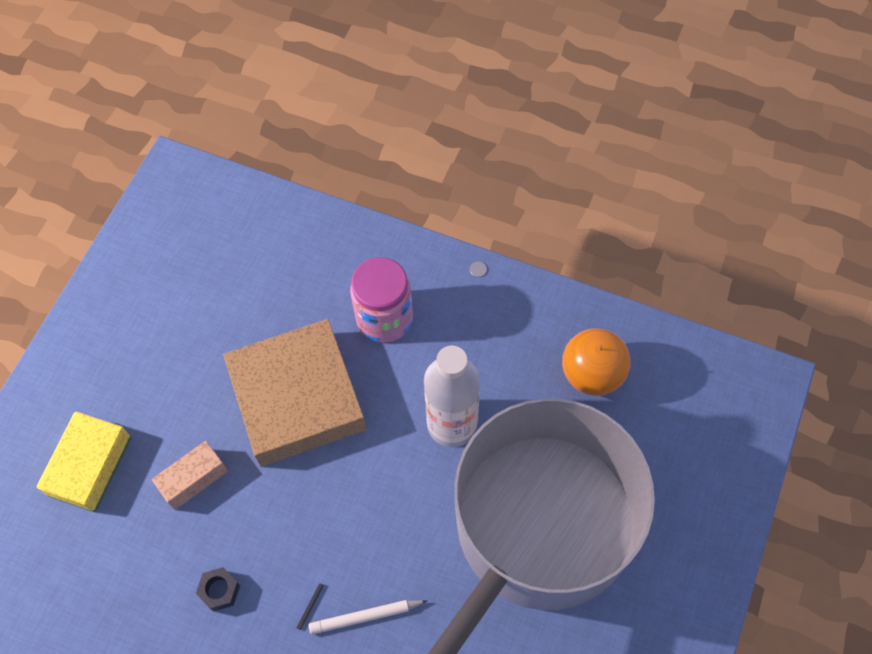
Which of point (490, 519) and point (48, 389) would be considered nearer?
point (490, 519)

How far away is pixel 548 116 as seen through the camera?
7.191 ft

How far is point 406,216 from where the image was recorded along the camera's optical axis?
6.877 ft

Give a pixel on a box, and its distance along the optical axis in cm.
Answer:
[294, 392], 117.2 cm

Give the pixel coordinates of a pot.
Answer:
[547,509]

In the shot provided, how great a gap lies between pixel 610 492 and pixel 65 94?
1614mm

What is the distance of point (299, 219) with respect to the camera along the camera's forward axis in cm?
131.6

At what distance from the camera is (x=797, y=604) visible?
176.4 centimetres

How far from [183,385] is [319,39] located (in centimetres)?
127.4

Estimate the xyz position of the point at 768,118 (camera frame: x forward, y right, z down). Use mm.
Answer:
(2181, 695, -437)

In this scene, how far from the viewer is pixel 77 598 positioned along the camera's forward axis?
3.682 feet

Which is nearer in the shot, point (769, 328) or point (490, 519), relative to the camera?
point (490, 519)

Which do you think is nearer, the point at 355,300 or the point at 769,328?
the point at 355,300

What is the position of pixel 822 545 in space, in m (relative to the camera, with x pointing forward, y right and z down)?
(1.805, 0.669, 0.378)

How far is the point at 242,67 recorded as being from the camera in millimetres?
2259

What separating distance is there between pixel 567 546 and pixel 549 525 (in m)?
0.03

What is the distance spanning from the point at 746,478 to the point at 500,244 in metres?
0.98

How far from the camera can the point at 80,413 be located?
117.5 centimetres

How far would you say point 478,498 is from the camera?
115.7cm
